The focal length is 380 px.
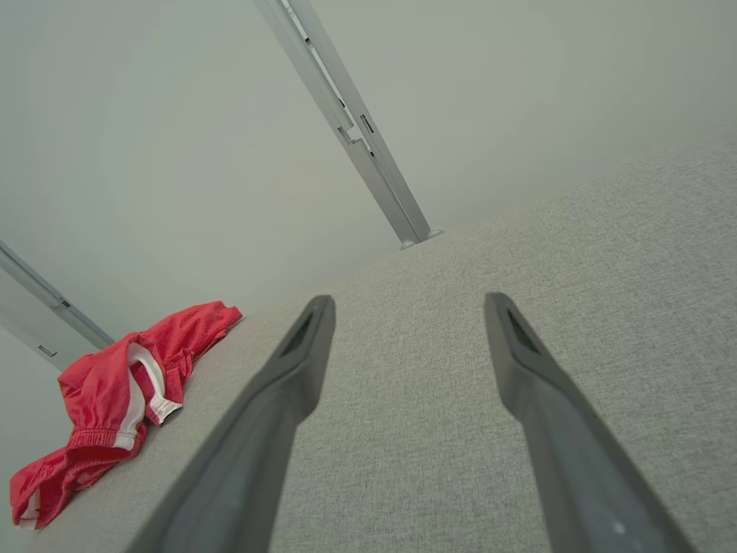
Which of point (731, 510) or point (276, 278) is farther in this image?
point (276, 278)

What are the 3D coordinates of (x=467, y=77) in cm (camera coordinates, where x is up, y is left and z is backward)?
(33.1, -16.6, -61.8)

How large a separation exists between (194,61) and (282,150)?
209 millimetres

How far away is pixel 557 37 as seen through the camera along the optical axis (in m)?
0.56

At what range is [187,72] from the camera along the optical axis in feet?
2.32

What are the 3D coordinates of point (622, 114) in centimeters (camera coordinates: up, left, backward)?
(27.2, -42.4, -59.6)

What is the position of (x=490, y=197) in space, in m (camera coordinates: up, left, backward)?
(0.155, -0.238, -0.724)

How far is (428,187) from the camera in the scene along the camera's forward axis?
2.432 feet

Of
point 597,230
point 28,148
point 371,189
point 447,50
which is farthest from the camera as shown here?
point 28,148

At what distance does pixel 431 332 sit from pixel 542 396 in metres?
0.23

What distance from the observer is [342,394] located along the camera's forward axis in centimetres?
31.0

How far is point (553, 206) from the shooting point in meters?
0.37

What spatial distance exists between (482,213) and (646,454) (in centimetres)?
62.7

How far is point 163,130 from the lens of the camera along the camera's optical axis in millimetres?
782

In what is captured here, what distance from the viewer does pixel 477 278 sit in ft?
1.09

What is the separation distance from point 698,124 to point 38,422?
1397 mm

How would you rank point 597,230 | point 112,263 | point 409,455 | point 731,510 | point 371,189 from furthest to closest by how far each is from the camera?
point 112,263 → point 371,189 → point 597,230 → point 409,455 → point 731,510

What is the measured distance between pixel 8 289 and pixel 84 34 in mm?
661

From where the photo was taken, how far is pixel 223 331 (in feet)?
1.91

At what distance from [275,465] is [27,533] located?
2.012ft

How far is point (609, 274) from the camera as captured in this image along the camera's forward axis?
0.836 ft

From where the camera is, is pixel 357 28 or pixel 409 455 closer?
pixel 409 455
